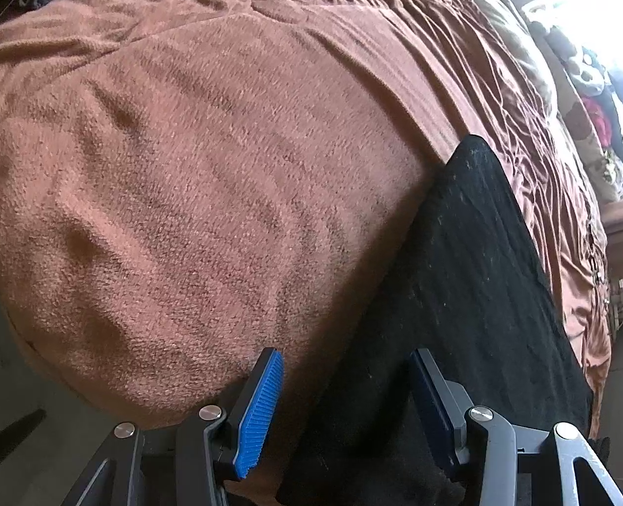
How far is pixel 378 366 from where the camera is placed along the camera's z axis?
0.12m

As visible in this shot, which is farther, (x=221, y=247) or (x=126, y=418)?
(x=221, y=247)

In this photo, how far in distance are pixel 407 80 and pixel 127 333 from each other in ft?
1.03

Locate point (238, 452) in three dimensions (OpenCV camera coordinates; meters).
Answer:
(-0.020, 0.051, 0.065)

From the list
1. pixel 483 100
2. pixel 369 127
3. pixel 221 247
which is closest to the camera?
pixel 221 247

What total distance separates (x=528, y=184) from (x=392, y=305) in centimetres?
43.6

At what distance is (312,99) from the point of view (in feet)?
0.61

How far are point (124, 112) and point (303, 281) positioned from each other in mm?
125

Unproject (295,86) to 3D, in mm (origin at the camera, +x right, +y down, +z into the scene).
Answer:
(-13, -112, 182)

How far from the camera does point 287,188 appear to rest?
0.515 ft

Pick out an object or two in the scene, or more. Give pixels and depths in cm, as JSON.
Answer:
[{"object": "brown fleece blanket", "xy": [183, 180], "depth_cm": 12.6}, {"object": "pants", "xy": [483, 288], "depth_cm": 18.3}, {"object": "wrinkled satin-like brown sheet", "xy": [528, 131], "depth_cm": 45.1}]

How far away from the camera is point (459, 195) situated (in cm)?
19.1

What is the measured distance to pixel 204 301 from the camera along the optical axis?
0.386ft

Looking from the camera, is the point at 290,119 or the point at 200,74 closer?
the point at 200,74

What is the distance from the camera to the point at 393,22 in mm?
309

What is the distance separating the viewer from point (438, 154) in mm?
245

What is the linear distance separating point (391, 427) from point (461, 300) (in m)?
0.09

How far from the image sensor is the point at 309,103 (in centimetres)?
18.5
